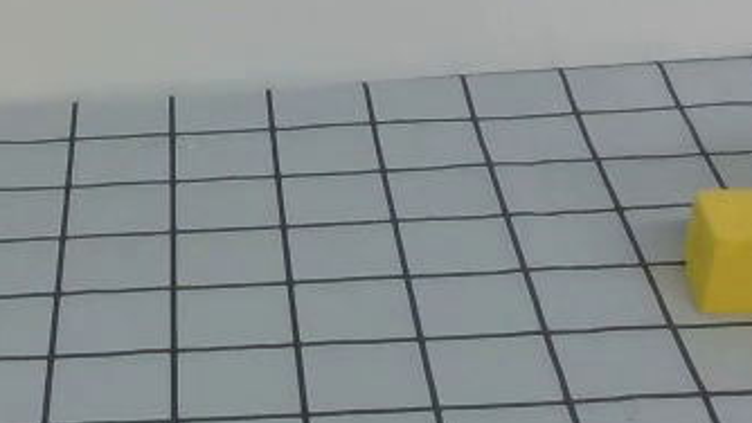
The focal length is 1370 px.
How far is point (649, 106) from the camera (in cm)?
69.2
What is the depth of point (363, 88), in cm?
72.0
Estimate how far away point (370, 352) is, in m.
0.555
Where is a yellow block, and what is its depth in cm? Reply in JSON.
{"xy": [748, 253], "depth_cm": 54.3}
